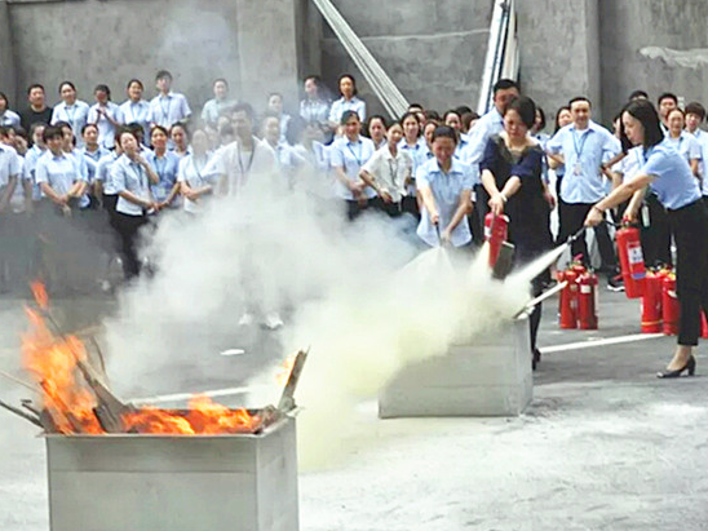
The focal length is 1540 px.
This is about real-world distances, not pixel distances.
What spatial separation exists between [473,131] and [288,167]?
1607 millimetres

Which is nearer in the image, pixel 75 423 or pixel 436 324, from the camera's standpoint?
pixel 75 423

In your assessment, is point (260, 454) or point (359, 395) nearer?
point (260, 454)

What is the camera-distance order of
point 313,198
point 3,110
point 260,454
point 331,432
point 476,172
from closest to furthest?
point 260,454
point 331,432
point 476,172
point 313,198
point 3,110

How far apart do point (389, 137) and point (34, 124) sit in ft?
16.3

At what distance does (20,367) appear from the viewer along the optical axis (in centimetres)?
1111

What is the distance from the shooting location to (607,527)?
6448 mm

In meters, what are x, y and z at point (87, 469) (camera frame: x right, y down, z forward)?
(-0.96, 0.74, 5.58)

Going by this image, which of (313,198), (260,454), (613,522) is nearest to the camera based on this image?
(260,454)

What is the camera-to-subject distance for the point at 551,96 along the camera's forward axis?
1879cm

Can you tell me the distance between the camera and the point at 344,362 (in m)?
8.75

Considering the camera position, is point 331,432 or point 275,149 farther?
point 275,149

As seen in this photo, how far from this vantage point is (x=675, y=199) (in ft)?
32.4

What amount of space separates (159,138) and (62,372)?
27.3 feet

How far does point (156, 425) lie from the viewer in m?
5.74

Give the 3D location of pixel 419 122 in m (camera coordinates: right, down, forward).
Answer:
(0.65, -1.42, 15.23)

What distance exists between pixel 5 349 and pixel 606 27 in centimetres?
985

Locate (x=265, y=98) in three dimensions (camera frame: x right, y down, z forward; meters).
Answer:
(-1.02, -1.93, 17.81)

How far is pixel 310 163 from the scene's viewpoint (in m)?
14.2

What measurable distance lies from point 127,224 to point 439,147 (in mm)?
5559

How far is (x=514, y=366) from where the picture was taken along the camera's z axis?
894 cm

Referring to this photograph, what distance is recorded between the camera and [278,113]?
49.0 feet

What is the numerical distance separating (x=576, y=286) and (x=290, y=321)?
2423 millimetres
